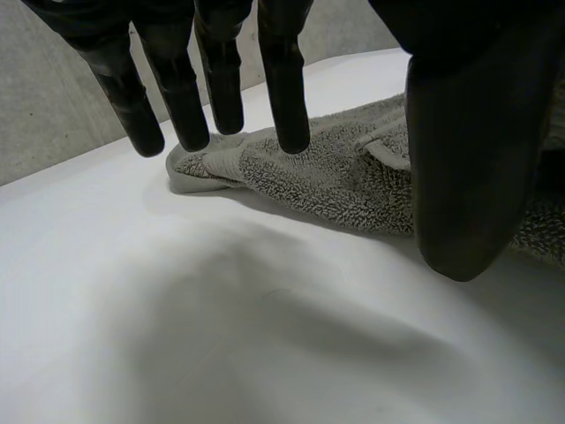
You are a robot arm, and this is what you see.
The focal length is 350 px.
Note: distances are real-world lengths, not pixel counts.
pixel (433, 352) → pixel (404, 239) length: 76 millimetres
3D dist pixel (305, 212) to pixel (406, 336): 112 millimetres
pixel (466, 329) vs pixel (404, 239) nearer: Pixel (466, 329)
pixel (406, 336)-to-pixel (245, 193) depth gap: 154 millimetres
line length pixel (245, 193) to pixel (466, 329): 200 millimetres
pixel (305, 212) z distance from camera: 234 millimetres
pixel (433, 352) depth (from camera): 132 millimetres
